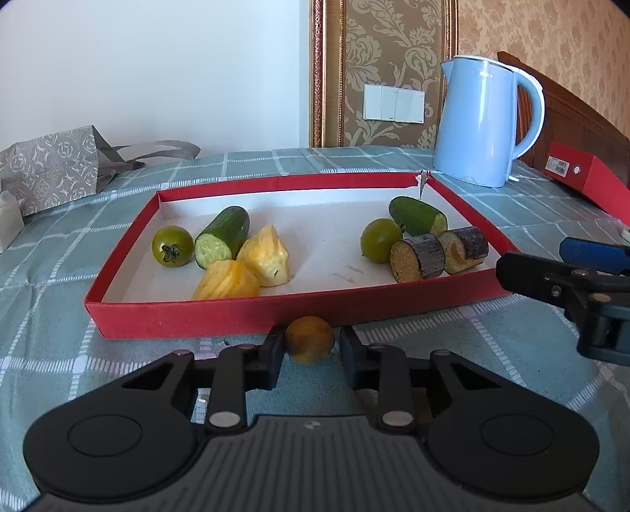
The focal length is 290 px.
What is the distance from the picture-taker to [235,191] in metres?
0.305

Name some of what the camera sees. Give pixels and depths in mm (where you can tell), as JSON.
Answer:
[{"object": "small round yellow-brown fruit", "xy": [310, 344], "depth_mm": 139}, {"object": "red tray", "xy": [236, 315], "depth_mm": 156}, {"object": "red box", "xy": [583, 177]}, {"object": "light blue kettle", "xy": [482, 122], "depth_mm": 398}, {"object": "green tomato", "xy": [172, 246], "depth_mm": 206}, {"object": "grey patterned bag", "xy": [51, 166]}]

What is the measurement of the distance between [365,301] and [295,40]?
0.702 metres

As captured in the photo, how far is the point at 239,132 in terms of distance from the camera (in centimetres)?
67.3

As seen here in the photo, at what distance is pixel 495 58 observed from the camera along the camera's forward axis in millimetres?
646

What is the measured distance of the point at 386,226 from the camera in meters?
0.221

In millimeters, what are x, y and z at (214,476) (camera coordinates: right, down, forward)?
(-18, 40, 42)

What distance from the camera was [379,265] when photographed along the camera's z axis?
0.232 meters

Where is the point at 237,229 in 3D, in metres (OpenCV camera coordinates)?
(-0.058, -0.025, 0.225)

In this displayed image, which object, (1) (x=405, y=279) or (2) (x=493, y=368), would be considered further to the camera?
(1) (x=405, y=279)

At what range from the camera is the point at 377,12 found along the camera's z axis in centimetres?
49.5

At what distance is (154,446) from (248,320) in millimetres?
113

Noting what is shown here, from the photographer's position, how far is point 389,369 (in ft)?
0.273

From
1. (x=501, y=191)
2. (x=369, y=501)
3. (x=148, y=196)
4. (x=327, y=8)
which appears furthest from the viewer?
(x=327, y=8)

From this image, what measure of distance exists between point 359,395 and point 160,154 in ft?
1.847

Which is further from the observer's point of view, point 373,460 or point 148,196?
point 148,196

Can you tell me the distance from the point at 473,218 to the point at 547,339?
0.137 m

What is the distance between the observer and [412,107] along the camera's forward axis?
2.122 feet
